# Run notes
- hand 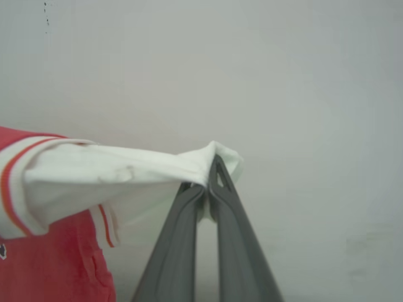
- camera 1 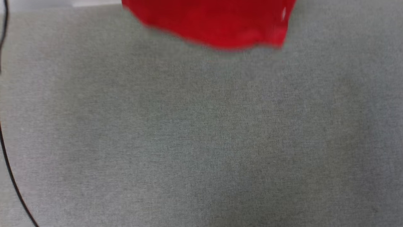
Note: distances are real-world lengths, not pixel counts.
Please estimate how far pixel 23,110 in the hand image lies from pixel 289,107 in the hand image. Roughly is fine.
About 0.51 m.

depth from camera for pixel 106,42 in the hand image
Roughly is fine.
About 0.34 m.

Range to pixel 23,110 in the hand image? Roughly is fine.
About 0.40 m.

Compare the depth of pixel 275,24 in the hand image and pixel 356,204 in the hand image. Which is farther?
Pixel 356,204 in the hand image.

